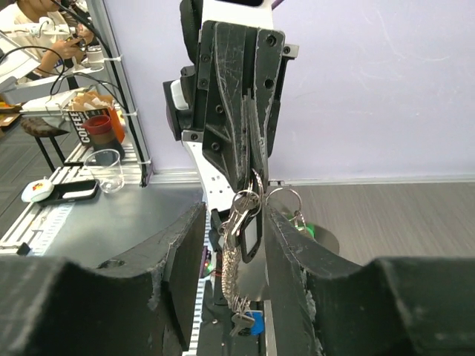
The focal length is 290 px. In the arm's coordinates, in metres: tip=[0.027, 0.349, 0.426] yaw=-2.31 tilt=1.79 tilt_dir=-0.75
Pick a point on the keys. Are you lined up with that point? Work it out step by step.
Keys: pixel (245, 204)
Going straight down, the gripper lands: below the image
Offset right in the image ≈ 0.006 m
Offset up in the image ≈ 0.020 m
Image right, in the arm's axes = (cos(yaw), sin(yaw)) = (cos(-2.31), sin(-2.31)) = (-0.674, -0.739)
Image up, in the arm's axes = (-sin(yaw), cos(yaw)) = (0.739, -0.674)
Move = offset right × image right + offset up × image up = 0.006 × (-0.674, -0.739) + 0.020 × (0.739, -0.674) = (0.011, -0.018) m
New position = tip + move = (0.027, 0.349) + (0.011, -0.018) = (0.038, 0.331) m
Distance to move = √(0.011² + (-0.018)²) = 0.021 m
Lined up (within 0.02 m)? 0.021 ≥ 0.02, so no
